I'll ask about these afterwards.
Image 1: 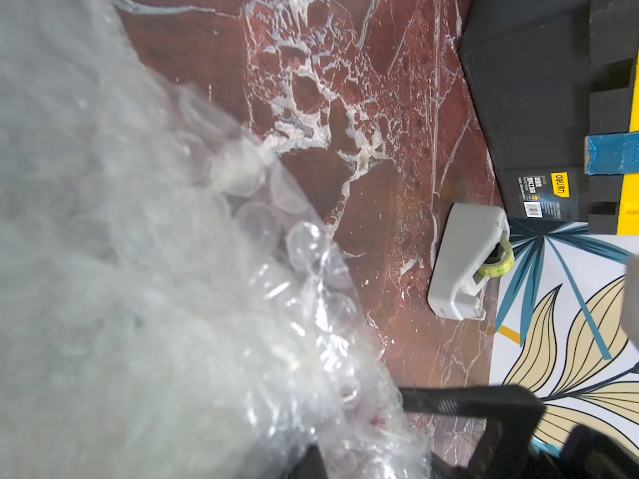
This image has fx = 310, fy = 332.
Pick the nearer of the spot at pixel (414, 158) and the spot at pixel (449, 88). The spot at pixel (414, 158).
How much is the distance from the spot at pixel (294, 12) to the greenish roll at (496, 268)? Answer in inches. 11.6 inches.
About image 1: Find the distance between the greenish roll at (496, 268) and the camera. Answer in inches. 13.3 inches.
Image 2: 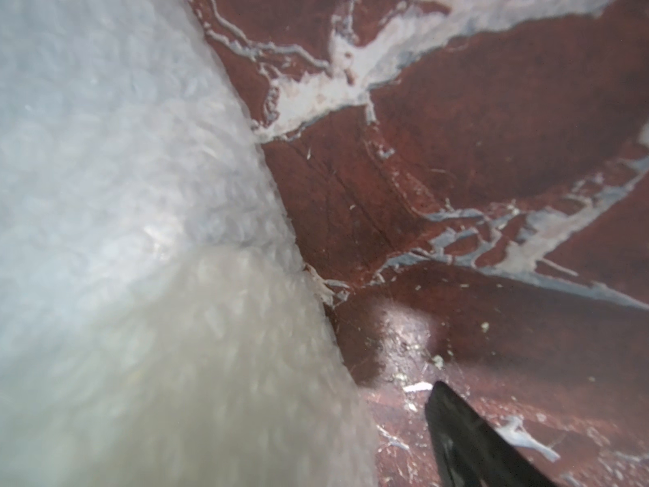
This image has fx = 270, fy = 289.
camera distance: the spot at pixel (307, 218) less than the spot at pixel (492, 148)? No.
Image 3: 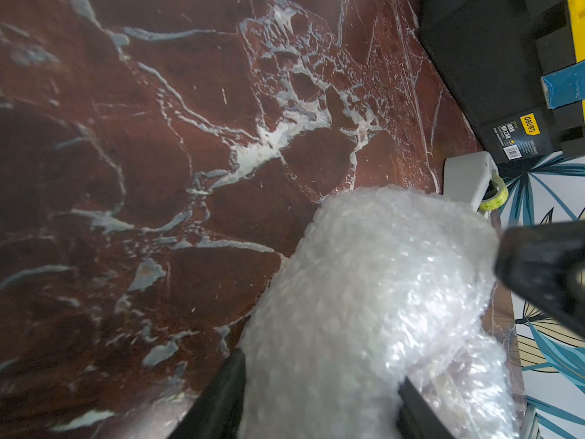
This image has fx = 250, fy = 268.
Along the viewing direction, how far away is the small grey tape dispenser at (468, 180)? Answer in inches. 11.5 inches.
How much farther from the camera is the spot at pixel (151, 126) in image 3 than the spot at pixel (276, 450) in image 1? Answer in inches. 1.8 inches.
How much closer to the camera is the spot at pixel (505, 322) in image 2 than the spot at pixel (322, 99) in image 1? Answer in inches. 3.7 inches.
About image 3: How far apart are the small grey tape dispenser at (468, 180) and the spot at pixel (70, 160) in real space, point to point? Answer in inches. 14.2 inches.
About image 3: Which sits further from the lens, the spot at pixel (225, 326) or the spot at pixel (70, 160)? The spot at pixel (225, 326).
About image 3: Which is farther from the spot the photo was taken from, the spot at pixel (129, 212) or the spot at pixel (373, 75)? The spot at pixel (373, 75).
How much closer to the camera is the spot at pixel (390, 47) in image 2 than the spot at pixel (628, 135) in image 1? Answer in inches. 10.4 inches.
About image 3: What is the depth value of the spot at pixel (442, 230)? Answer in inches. 3.9 inches.
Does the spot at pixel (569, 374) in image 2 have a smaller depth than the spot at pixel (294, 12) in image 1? Yes.
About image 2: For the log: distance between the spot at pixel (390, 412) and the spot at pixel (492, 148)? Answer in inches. 4.1 inches.
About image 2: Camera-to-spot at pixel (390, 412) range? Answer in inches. 4.8 inches.
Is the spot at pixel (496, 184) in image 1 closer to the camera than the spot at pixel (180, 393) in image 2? No.
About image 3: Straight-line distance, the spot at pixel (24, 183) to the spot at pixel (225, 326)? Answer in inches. 3.7 inches.
